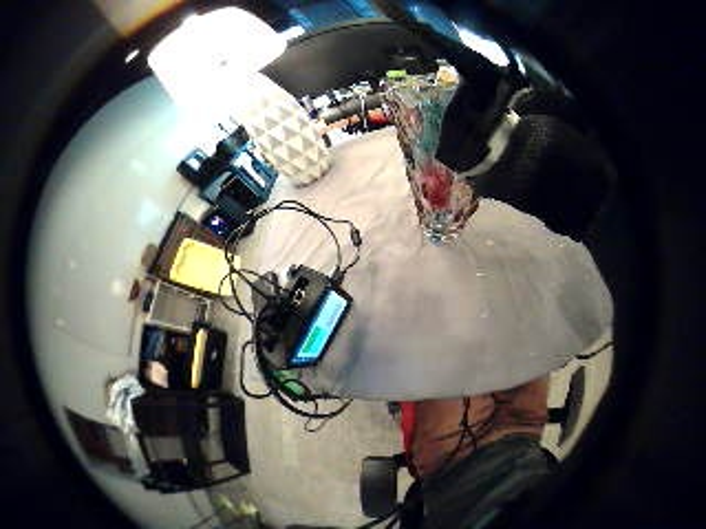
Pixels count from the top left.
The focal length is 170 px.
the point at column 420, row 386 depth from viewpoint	16.2 centimetres
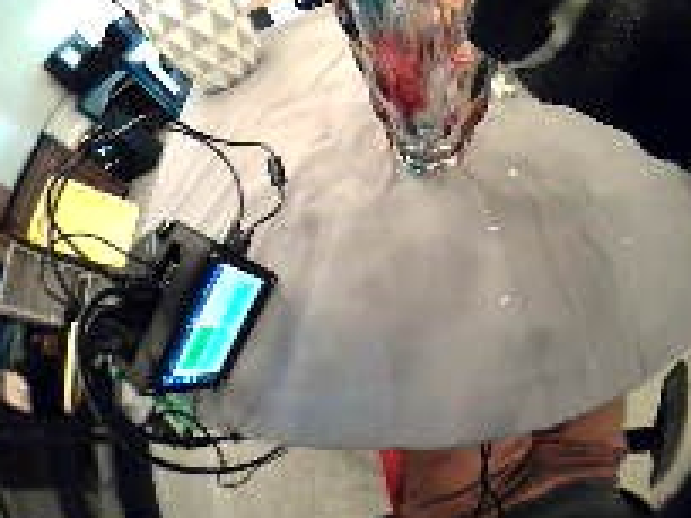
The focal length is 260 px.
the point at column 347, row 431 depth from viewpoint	19.6 centimetres
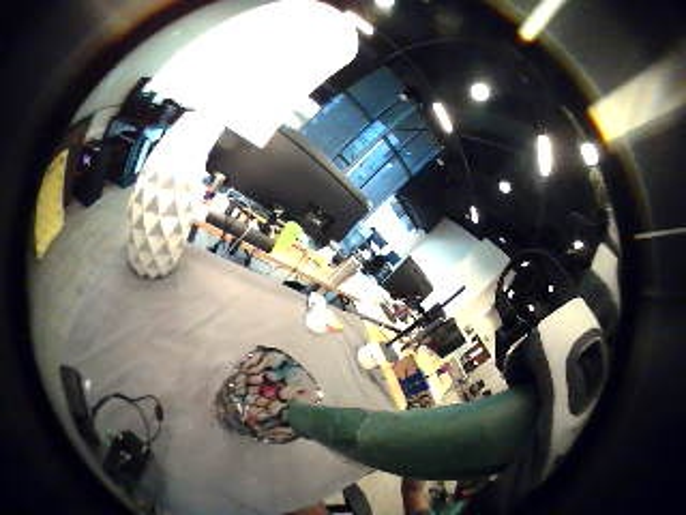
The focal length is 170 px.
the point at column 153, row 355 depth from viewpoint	28.3 centimetres
